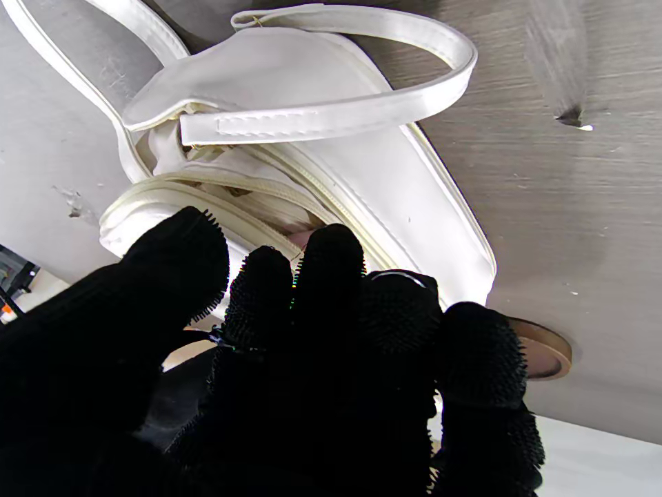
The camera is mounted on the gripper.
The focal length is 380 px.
Q1. Is the spot at (136, 271) nearer the camera than the spot at (615, 246), or is it the reverse? Format: JSON
A1. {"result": "spot at (136, 271)"}

Q2. Give me the range from the camera to the spot at (483, 270). In centimetres, please. Format: JSON
A2. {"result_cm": 23.8}

Q3. Pick the nearer of the spot at (212, 179) and the spot at (194, 267). Format: JSON
A3. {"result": "spot at (194, 267)"}

